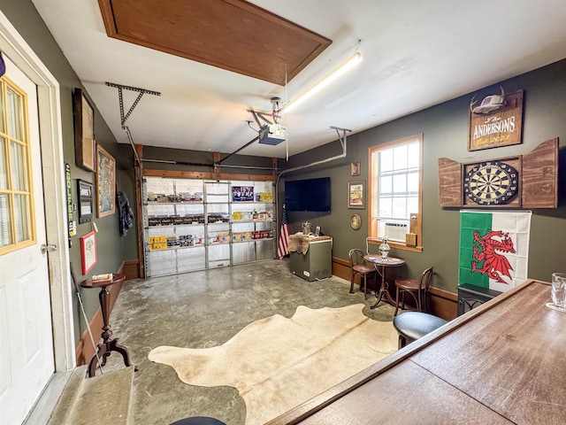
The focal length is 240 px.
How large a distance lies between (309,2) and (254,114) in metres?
1.85

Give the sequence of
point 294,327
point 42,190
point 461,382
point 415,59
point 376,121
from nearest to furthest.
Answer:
point 461,382, point 42,190, point 415,59, point 294,327, point 376,121

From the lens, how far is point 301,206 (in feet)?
18.7

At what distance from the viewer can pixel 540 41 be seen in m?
1.86

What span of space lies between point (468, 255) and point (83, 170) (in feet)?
14.3

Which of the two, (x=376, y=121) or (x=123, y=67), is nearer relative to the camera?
(x=123, y=67)

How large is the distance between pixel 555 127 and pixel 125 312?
5433 mm

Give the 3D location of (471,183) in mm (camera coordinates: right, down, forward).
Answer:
(2217, -338, 2762)

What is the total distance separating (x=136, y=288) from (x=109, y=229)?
1.42 meters

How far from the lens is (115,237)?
409 cm

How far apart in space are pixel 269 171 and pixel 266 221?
54.8 inches

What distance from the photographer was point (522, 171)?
2373 mm

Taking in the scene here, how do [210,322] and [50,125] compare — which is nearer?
[50,125]

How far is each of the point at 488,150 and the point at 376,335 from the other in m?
2.44

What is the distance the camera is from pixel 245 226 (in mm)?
6145

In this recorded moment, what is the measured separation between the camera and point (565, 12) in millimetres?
1559

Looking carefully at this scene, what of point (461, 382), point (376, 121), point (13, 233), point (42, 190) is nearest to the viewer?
point (461, 382)

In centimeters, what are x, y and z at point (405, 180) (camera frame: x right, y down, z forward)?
(189, -50, 363)

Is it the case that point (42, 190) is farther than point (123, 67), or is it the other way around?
point (123, 67)

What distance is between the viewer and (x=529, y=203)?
2.32 meters

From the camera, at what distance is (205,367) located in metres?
2.24

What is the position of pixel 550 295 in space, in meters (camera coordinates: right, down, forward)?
(1.56, 0.48, 1.37)

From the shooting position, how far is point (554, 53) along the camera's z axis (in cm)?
203
